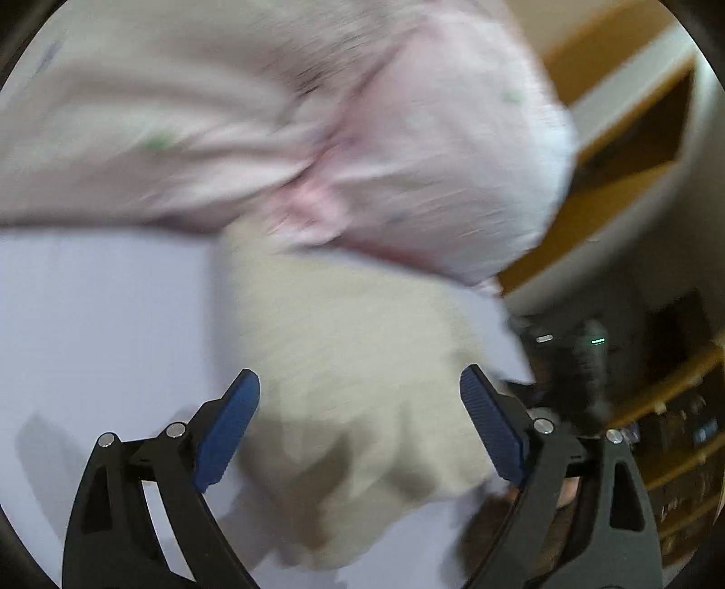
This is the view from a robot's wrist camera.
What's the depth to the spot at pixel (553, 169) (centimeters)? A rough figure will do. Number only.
28
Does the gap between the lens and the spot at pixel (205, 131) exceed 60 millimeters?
Yep.
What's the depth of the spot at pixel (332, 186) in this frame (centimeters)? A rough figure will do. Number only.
22
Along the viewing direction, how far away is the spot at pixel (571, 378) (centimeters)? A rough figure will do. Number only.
20
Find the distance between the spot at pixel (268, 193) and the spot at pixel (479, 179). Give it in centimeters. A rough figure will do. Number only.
20
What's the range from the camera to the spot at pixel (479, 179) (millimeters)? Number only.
246
